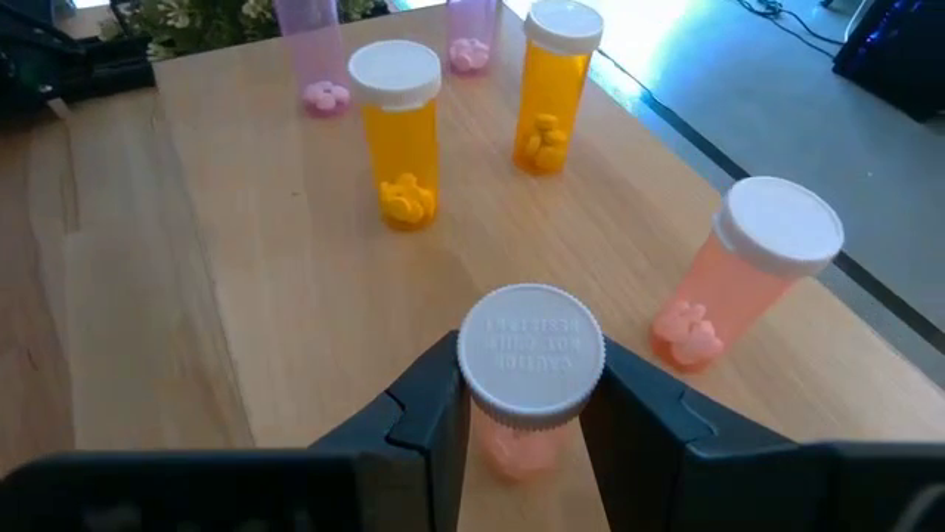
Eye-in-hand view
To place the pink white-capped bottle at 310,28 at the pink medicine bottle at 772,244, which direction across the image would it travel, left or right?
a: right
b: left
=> a
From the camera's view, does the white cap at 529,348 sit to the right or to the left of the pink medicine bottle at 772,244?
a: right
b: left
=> b
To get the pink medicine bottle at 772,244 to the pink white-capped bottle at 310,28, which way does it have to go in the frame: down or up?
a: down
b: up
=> b
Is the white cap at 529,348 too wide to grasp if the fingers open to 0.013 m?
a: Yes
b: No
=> a
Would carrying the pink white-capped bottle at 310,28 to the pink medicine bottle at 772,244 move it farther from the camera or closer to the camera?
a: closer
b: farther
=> a
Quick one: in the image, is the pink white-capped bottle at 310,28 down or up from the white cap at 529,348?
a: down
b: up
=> b
